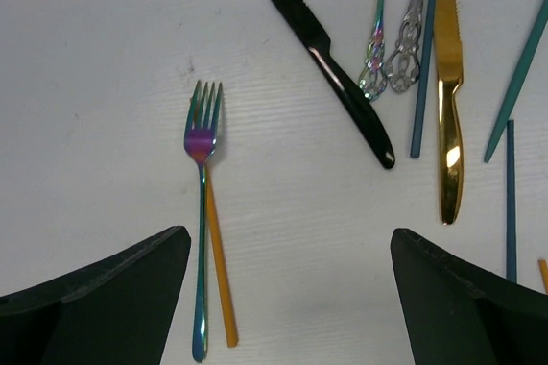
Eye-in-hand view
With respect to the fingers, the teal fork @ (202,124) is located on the left.
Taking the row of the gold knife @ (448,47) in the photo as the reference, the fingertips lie below it.
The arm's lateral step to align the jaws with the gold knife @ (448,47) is 109 mm right.
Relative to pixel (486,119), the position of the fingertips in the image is lower.
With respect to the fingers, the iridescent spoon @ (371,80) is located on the right.
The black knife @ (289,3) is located 196 mm from the end effector's fingertips.
